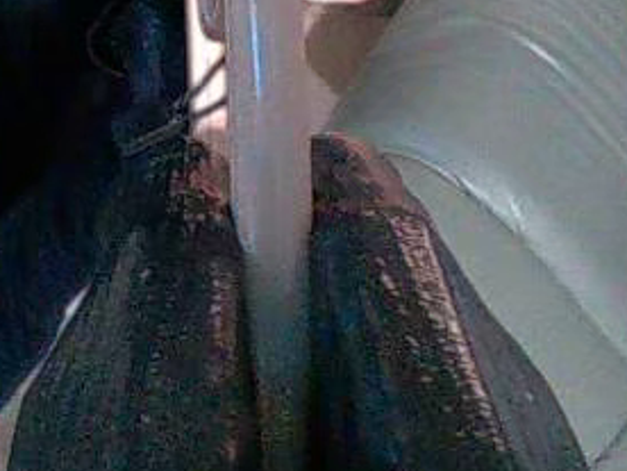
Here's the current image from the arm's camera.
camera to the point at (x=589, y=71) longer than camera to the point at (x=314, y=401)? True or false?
true
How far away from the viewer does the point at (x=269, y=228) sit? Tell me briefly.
The depth is 7.3 centimetres.
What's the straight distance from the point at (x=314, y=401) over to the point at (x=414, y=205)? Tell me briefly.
Best guess: 1.8 centimetres.
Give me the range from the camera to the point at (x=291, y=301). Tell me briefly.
7.3 centimetres or so.
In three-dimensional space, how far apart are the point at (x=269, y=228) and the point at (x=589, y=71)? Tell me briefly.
Straight line: 67.7 centimetres.
